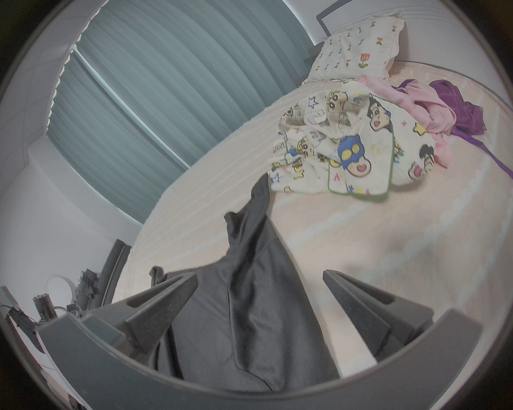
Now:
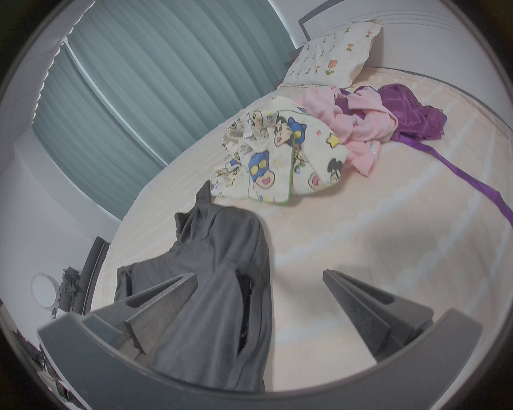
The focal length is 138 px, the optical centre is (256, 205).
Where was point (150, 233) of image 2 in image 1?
[183, 238]
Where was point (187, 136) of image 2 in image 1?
[209, 137]
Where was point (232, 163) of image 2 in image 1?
[292, 154]
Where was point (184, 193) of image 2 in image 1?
[224, 191]
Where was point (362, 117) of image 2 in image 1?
[426, 109]
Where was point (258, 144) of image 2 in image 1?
[331, 131]
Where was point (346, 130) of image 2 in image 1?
[425, 120]
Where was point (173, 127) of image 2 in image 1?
[195, 129]
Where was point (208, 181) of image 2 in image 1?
[266, 174]
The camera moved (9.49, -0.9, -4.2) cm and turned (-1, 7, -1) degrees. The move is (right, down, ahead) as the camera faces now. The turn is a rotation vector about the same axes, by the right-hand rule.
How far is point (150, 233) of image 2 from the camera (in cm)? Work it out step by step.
In image 1: (183, 238)
Lens distortion: too large to triangulate
Depth ≈ 39.2 cm
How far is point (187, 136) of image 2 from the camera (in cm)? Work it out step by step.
In image 1: (209, 137)
Lens distortion: too large to triangulate
Depth ≈ 126.9 cm
